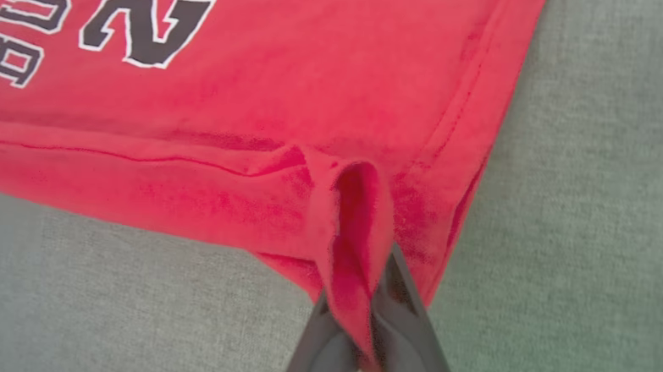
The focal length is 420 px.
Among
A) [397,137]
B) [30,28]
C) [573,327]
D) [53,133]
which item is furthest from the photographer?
[30,28]

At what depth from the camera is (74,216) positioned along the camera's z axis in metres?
0.225

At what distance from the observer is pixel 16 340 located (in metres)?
0.237

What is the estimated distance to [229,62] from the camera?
0.659 ft

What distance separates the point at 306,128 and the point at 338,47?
0.040 metres

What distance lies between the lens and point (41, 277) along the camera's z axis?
23.2 centimetres

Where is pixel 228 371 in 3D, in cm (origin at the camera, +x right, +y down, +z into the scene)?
(-4.2, 7.7, 17.6)

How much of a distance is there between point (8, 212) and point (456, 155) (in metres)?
0.254

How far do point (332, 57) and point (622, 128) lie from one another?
0.383ft

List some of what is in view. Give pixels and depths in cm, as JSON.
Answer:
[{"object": "garment", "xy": [332, 0], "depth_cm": 19.1}]

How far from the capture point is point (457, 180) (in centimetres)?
14.7

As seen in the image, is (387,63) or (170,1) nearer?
(387,63)

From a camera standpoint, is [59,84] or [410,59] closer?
[410,59]

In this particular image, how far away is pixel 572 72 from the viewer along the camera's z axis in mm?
142

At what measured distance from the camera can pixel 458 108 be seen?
0.155 m

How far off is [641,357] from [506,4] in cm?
13.2

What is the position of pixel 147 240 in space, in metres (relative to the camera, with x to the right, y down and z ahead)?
(-0.085, 0.026, 0.202)

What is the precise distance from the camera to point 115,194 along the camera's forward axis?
0.195 meters
